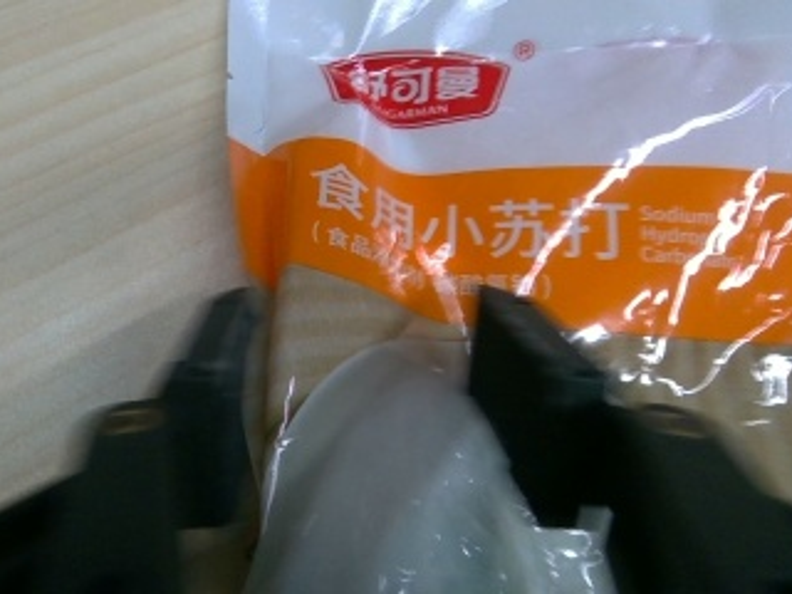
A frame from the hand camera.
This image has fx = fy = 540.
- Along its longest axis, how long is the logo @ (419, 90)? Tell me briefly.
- The object referred to as the logo @ (419, 90) is roughly 1.3 in long.
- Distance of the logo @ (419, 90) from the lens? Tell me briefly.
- The distance from the camera to the logo @ (419, 90) is 4.2 in.
